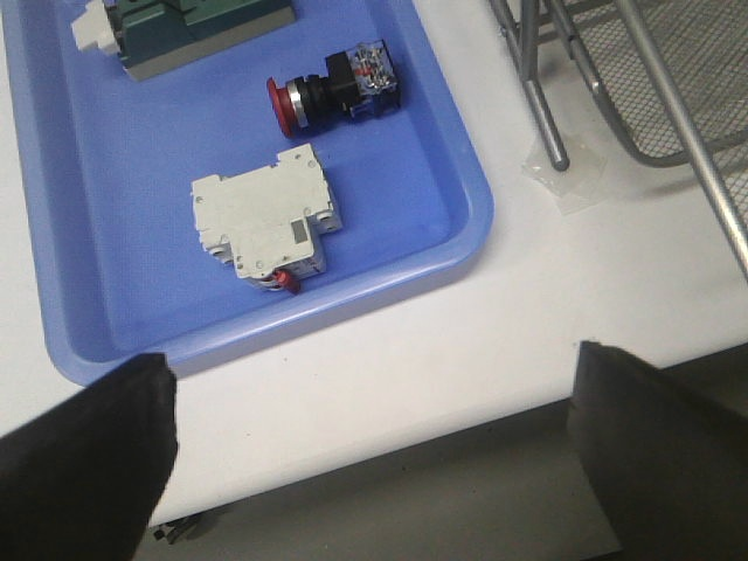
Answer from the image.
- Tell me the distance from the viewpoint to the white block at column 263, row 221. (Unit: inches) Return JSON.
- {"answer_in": 12.4}
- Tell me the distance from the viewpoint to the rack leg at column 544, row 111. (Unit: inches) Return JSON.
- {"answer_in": 13.1}
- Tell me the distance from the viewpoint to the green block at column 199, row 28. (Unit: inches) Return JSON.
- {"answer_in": 14.5}
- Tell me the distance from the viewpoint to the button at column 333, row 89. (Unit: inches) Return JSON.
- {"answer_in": 13.4}
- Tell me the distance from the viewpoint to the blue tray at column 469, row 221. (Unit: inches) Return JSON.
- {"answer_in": 12.1}
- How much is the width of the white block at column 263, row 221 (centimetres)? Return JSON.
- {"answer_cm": 7.6}
